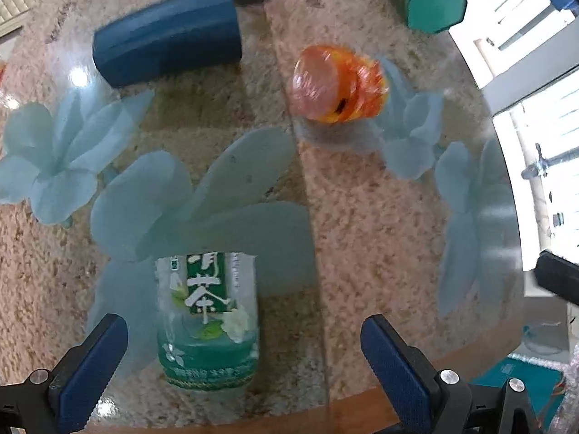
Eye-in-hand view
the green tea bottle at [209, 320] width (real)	58 millimetres
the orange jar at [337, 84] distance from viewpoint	163 millimetres
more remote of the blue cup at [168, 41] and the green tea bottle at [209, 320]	the blue cup
